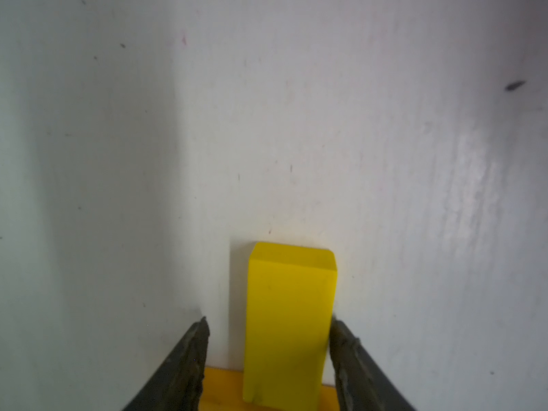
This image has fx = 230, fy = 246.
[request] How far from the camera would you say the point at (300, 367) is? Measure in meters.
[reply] 0.086 m
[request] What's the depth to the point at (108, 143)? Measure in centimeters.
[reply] 9.0 cm
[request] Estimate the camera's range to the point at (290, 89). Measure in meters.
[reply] 0.076 m
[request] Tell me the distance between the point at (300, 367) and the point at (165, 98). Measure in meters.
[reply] 0.104 m
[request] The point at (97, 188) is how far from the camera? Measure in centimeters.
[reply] 9.5 cm
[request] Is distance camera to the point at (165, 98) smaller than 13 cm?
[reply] yep
